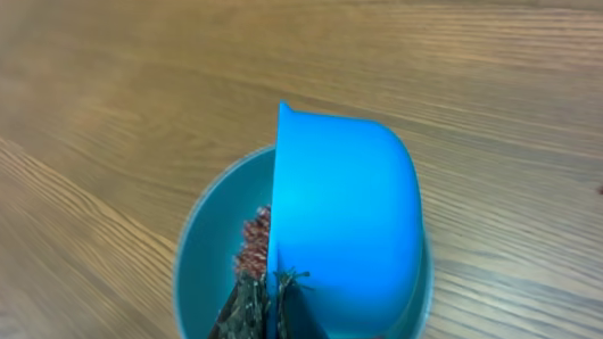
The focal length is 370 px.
The distance from the camera to the point at 511,216 is 12 in.
Looking through the camera, the point at 443,26 is about 16 in away.
Measured from the camera, the point at 581,32 is 14 in away.
